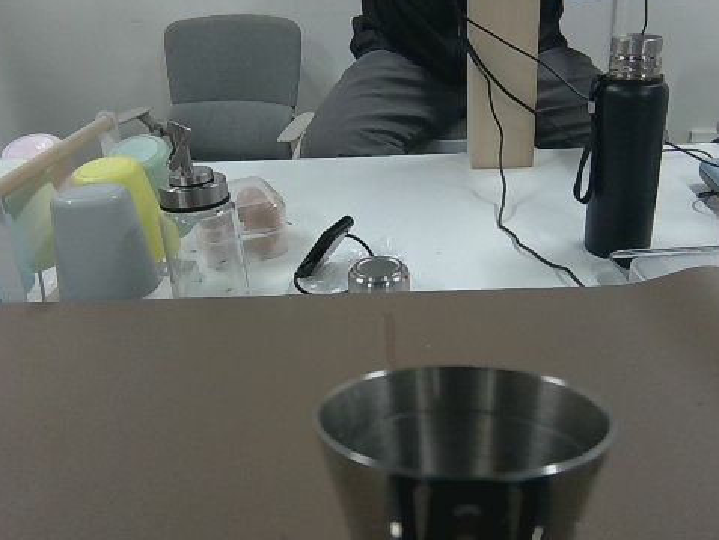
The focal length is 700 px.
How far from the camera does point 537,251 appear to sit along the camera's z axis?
776mm

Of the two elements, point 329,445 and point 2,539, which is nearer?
point 329,445

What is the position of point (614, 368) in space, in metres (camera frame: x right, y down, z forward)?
(0.141, 0.055, 0.382)

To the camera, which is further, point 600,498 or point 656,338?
point 656,338

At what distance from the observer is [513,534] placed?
16.4 centimetres

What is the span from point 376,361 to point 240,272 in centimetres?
19.1

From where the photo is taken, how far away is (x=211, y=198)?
20.79 inches

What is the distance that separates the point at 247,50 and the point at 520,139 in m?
1.272

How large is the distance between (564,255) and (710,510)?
1.633 feet

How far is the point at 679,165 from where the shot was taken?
1003 millimetres

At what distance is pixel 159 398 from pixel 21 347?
122 millimetres

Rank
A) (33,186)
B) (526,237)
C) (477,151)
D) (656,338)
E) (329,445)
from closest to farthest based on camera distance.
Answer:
(329,445)
(656,338)
(33,186)
(526,237)
(477,151)

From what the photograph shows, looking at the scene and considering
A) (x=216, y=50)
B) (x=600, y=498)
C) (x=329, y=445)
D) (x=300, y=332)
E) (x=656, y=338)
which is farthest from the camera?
(x=216, y=50)

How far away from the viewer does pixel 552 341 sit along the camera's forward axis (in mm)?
412

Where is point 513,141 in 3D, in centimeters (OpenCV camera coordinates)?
(22.7, -19.1, 102.8)

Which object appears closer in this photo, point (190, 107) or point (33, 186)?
point (33, 186)

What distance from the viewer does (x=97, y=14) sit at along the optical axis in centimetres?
220.5

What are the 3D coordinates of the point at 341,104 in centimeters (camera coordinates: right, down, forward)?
(-3.2, -29.2, 124.8)

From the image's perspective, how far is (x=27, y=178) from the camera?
1.852 feet

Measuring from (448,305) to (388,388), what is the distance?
0.256m

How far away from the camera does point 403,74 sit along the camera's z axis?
1291 mm

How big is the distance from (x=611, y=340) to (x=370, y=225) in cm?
49.7

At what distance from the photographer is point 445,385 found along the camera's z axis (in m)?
0.214
